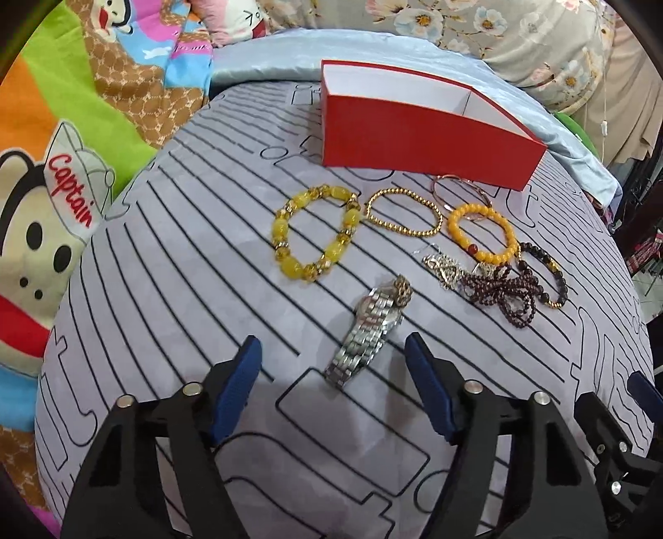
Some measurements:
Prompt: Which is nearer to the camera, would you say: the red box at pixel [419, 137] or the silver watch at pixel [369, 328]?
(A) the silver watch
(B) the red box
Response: (A) the silver watch

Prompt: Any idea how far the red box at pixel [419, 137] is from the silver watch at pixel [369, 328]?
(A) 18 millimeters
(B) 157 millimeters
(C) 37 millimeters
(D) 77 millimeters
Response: (B) 157 millimeters

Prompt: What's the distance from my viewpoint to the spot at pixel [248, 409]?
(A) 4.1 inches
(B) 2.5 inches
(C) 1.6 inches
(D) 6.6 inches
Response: (A) 4.1 inches

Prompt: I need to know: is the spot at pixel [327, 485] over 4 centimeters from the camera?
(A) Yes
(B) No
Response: (A) Yes

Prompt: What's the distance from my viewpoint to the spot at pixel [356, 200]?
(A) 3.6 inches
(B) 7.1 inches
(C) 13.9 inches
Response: (B) 7.1 inches

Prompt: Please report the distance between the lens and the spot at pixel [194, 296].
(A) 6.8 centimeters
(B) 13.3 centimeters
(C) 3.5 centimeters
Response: (B) 13.3 centimeters

